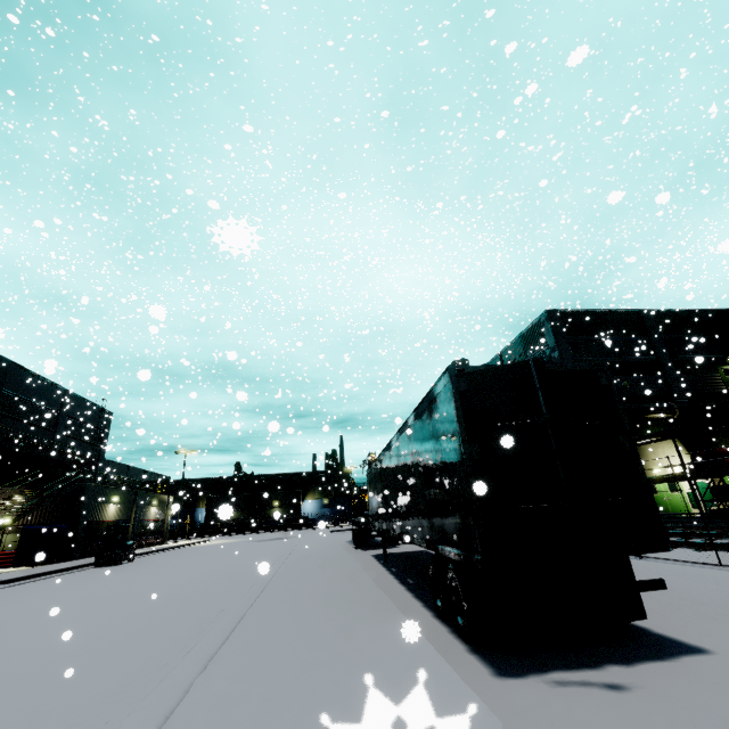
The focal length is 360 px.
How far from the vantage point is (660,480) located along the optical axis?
18.9 m

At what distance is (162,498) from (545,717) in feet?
144

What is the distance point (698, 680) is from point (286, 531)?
62725 mm

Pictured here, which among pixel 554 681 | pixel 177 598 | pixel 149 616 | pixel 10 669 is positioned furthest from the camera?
pixel 177 598

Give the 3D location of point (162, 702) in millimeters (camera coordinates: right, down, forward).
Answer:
(-1771, 2959, 3193)

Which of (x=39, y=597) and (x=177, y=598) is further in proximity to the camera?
(x=39, y=597)

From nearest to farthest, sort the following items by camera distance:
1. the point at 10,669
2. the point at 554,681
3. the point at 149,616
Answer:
the point at 554,681, the point at 10,669, the point at 149,616

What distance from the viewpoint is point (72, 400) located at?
37.0 metres

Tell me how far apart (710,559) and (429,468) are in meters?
6.83

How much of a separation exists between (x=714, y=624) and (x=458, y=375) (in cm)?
533

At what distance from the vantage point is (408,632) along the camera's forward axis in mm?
3115

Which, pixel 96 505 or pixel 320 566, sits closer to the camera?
pixel 320 566

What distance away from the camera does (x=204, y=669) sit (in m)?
3.94

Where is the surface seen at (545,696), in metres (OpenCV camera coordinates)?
(1.89, 3.47, 3.81)

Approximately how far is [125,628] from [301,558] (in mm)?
8057

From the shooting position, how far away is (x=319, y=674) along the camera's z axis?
3.57 m

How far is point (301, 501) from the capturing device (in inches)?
2682

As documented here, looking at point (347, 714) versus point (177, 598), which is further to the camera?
point (177, 598)

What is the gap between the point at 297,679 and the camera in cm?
352

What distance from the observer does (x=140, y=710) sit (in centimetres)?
309

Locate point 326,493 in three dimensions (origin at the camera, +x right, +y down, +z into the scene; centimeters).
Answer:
(-805, 2729, 7694)

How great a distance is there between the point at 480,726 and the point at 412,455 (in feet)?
19.8

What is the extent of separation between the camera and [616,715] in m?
3.39
